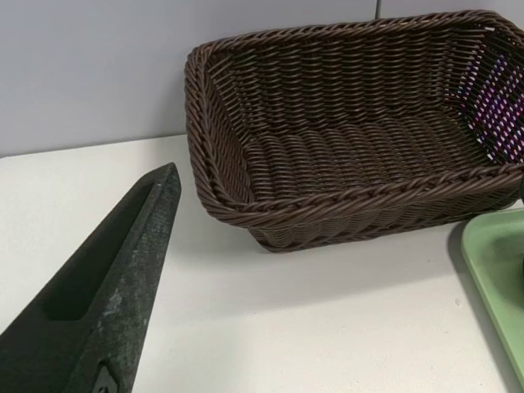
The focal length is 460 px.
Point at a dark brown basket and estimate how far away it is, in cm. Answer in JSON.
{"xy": [371, 124], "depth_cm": 46.6}
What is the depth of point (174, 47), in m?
0.40
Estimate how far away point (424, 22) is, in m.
0.41
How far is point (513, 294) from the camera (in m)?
0.35
